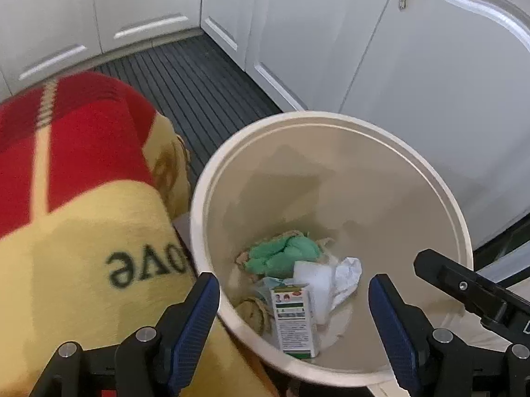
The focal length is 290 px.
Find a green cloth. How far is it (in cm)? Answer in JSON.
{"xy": [272, 258], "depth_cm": 43.9}
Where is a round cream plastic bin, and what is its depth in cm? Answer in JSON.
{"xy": [319, 174], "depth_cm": 35.9}
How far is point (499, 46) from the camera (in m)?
0.295
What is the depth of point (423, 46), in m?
0.408
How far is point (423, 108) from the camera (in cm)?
47.5
